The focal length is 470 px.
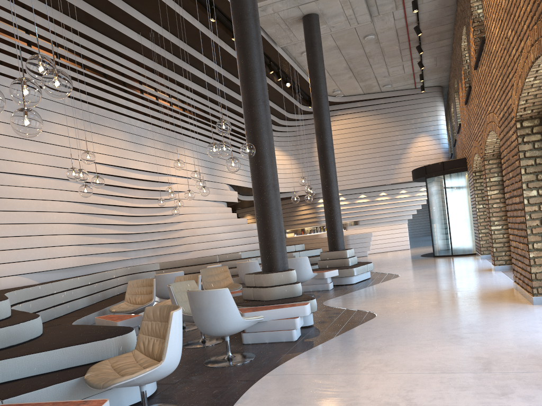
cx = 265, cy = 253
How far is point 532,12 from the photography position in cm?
420

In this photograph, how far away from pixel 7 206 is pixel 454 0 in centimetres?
1048

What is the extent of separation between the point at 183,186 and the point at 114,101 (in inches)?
107

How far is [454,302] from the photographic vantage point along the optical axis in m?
6.36

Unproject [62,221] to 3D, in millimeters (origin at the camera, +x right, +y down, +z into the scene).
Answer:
(-3248, -516, 7472)

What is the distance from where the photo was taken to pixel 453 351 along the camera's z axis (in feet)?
13.3

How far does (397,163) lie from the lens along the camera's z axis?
18.0 meters

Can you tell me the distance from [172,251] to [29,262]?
445 centimetres

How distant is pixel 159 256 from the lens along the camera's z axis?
11.0 m

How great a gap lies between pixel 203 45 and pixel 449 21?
6.37 m

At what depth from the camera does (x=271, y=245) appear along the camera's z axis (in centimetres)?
635

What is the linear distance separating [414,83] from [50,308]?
1511cm

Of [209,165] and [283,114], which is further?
[283,114]

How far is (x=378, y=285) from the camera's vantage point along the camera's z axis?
916 centimetres

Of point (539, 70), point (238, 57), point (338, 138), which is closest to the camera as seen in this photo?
point (539, 70)

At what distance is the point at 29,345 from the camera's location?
3709 mm

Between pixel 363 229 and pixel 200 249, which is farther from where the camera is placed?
pixel 363 229

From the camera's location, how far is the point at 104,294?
885cm

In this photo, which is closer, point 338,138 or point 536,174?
point 536,174

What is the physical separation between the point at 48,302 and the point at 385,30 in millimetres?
10458

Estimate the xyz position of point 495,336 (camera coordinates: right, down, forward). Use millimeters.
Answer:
(2170, 784, 4401)

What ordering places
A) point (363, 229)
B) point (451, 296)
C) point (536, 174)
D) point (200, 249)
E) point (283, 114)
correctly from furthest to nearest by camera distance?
point (363, 229)
point (283, 114)
point (200, 249)
point (451, 296)
point (536, 174)

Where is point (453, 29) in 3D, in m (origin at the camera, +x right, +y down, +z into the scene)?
(5.04, -6.01, 12.49)
